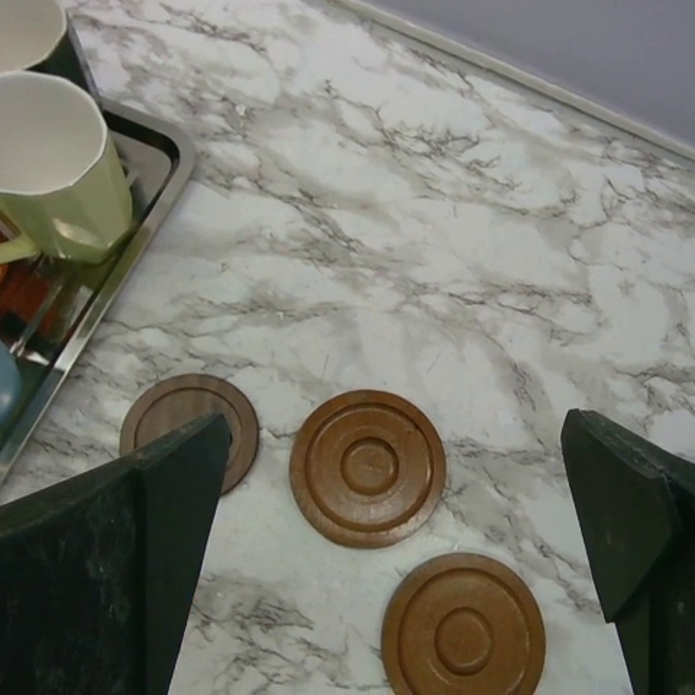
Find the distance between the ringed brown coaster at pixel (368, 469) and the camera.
40.2 cm.
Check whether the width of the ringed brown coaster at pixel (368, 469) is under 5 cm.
No.
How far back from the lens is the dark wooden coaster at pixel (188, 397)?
39.3 cm.
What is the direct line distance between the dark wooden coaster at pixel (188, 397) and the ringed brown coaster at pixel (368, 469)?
13.4 cm.
